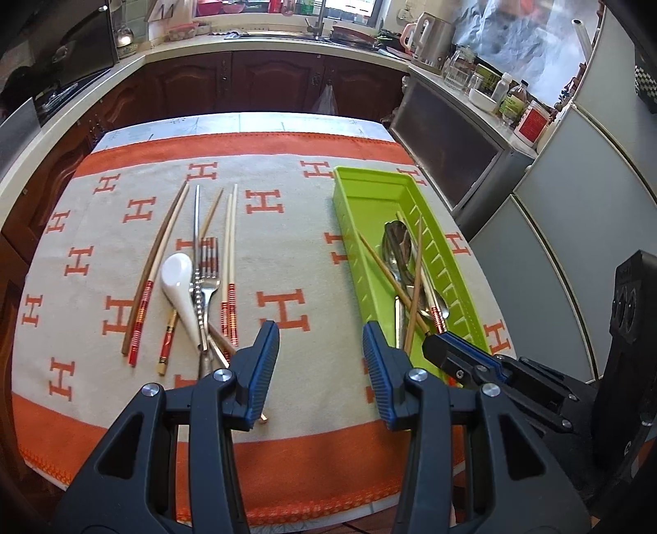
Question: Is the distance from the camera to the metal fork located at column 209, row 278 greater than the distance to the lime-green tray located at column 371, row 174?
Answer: nope

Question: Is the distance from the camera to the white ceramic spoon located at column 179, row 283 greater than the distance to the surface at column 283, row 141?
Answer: nope

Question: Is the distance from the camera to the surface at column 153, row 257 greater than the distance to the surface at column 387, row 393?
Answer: yep

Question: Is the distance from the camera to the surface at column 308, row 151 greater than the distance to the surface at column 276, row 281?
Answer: yep

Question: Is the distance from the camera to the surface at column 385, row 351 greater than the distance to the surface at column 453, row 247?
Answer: nope

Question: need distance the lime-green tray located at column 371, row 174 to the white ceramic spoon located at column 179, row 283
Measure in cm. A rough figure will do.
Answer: approx 27 centimetres

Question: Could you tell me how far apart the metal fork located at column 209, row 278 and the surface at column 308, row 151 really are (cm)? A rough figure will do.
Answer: Best guess: 27 centimetres.

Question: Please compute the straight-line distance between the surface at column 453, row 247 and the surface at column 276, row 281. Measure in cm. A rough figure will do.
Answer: Straight line: 26 centimetres.

